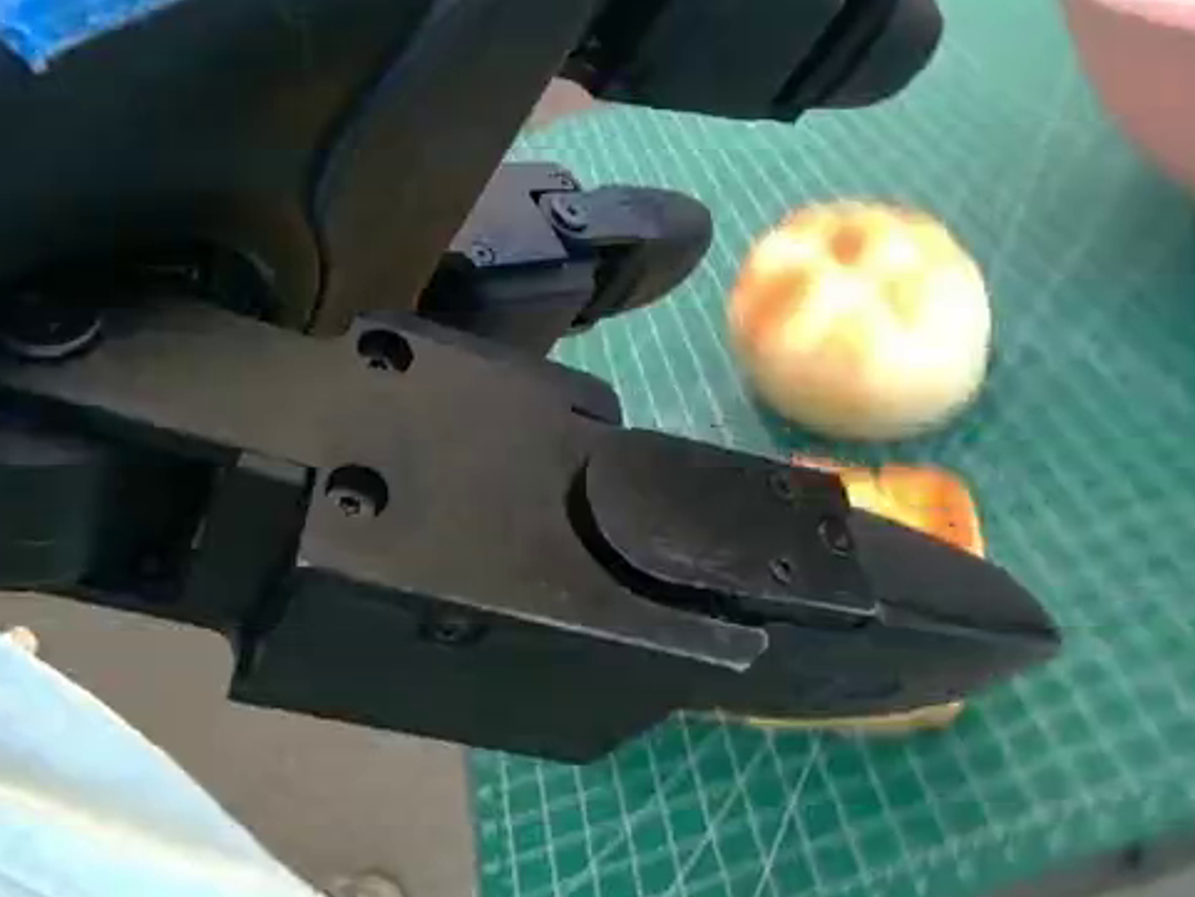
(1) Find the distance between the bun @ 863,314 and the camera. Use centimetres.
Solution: 28.1
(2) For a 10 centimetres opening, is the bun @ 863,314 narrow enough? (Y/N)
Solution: Y
